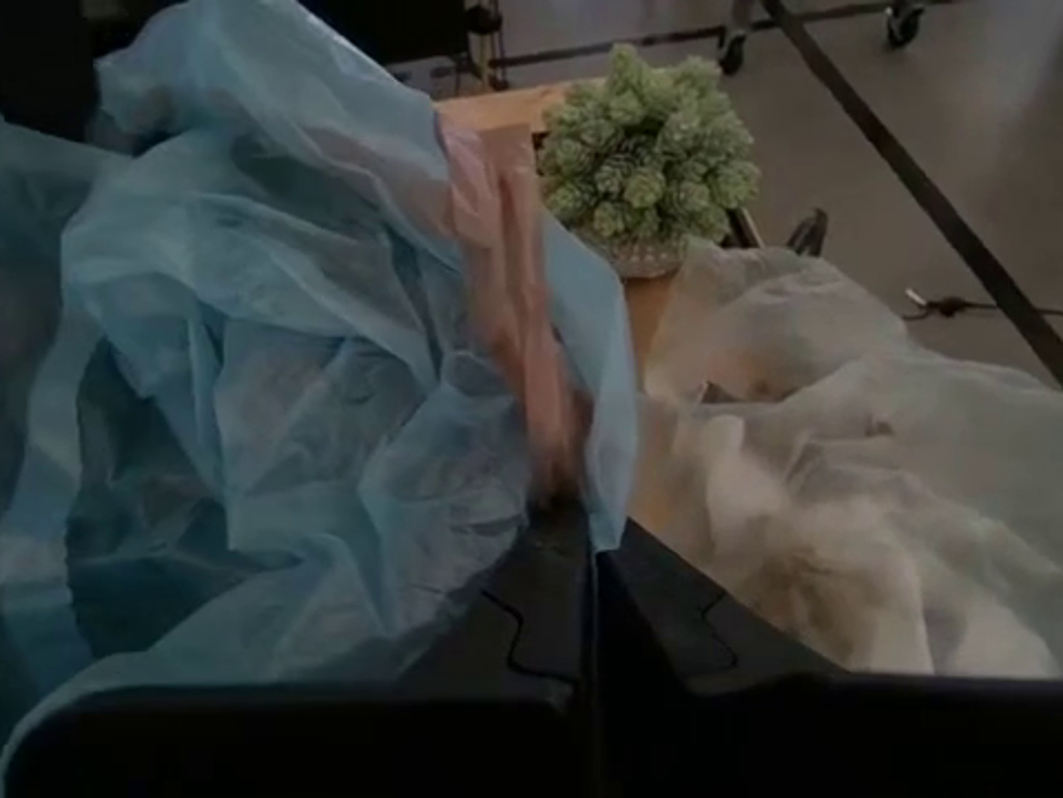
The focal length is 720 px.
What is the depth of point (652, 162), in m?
0.422
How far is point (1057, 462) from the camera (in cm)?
31.4
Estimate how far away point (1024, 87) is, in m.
2.182
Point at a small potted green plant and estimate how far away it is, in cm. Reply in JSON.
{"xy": [649, 174], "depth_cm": 41.7}
